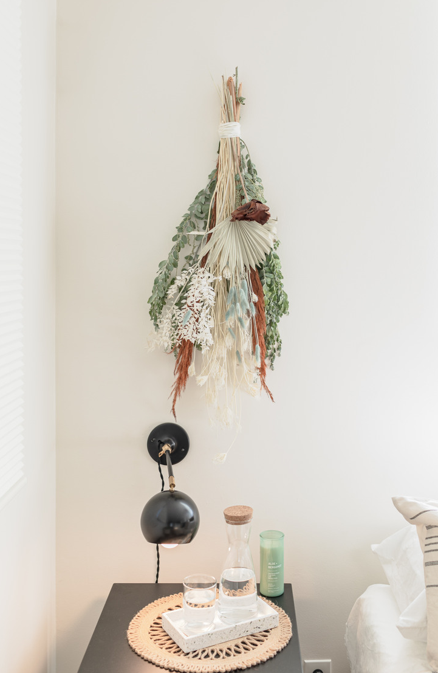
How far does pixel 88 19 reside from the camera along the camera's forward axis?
1487mm

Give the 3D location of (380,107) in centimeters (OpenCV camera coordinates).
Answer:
(44, -62, 152)

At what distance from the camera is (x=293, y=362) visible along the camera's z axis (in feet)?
5.07

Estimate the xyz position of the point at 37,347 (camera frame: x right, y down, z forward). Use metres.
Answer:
(-0.46, 0.03, 1.40)

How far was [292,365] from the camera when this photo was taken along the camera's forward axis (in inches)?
60.8

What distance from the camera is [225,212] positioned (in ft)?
4.73

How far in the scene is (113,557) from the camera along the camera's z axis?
5.14 feet

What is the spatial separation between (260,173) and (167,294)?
0.42 meters

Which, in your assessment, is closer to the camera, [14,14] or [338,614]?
[14,14]

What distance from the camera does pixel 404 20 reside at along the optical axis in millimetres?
1504

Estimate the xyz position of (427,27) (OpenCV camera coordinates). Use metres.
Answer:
(0.56, -0.84, 1.50)

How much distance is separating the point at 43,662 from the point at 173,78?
1584 millimetres

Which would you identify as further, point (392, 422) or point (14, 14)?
point (392, 422)

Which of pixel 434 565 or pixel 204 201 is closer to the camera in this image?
pixel 434 565

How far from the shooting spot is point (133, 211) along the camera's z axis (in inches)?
59.8

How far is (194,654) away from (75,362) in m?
0.77

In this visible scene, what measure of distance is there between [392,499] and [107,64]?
4.36ft

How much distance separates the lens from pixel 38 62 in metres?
1.37

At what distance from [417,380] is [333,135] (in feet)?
2.34

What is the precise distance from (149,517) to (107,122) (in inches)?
40.4

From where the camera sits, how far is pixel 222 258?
1.40 meters
